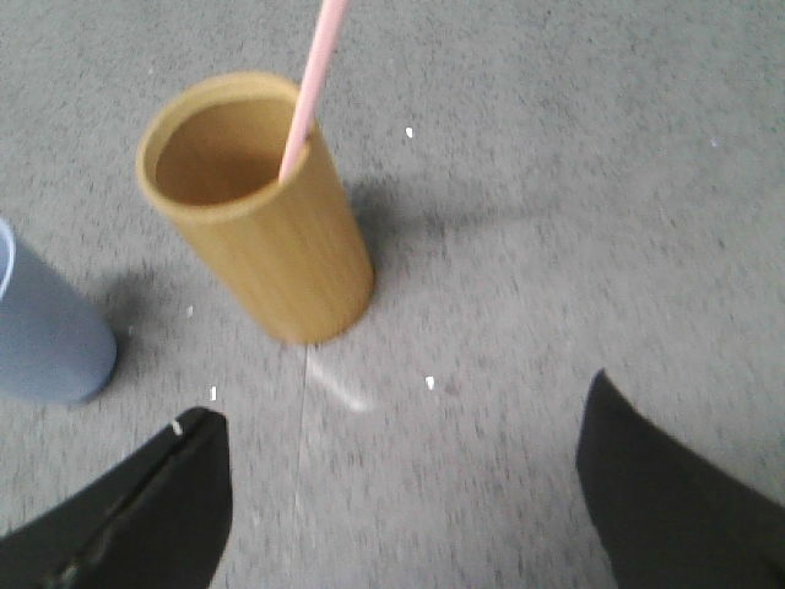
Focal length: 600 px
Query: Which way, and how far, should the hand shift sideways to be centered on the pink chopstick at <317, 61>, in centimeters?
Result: Roughly 2.9 cm left for the pink chopstick at <317, 61>.
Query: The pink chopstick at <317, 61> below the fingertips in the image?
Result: No.
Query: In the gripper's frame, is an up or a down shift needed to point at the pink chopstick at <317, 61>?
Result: In the gripper's frame, the vertical direction toward the pink chopstick at <317, 61> is up.
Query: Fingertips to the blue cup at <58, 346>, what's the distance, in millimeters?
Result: approx 270 mm
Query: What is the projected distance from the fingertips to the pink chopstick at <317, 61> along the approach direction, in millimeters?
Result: 130 mm from the fingertips.
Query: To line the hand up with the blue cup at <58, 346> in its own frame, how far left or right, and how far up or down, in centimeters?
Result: The in-plane displacement from the gripper axis to the blue cup at <58, 346> amounts to 17.8 cm left and 7.4 cm down.
